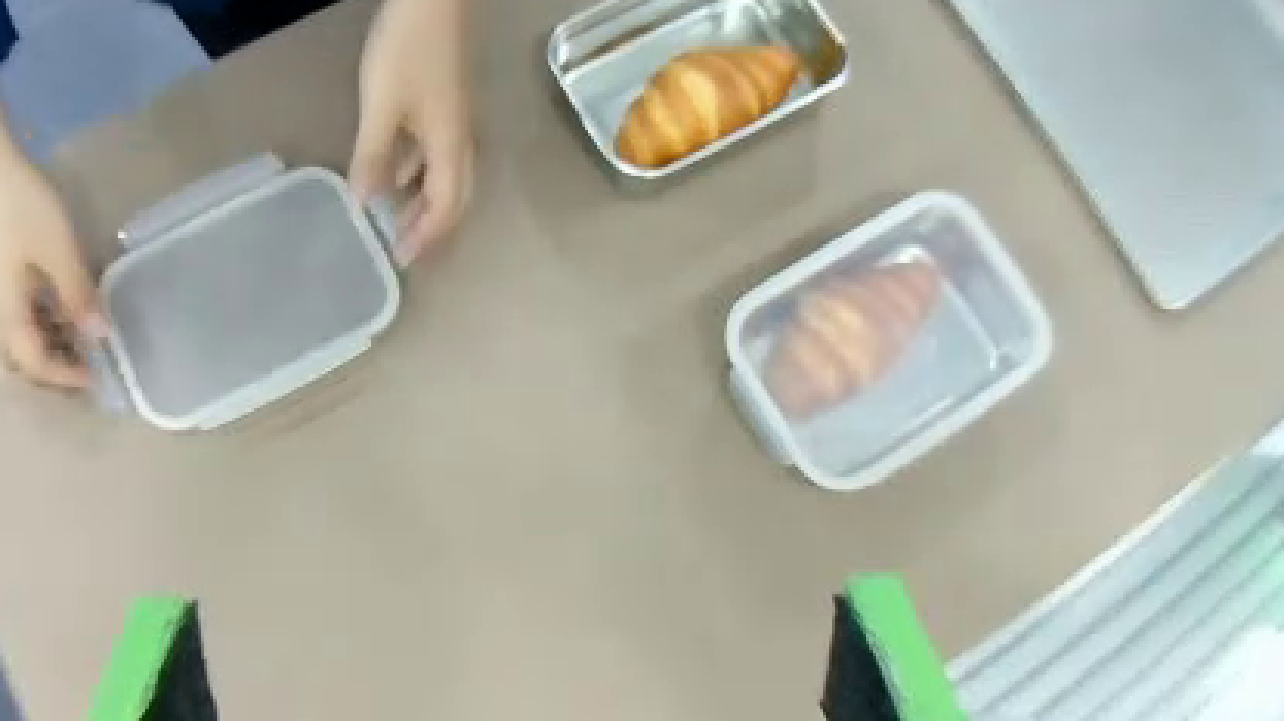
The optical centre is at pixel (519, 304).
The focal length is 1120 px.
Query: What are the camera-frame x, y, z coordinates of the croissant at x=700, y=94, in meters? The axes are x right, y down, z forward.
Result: [0.116, -0.135, 0.705]
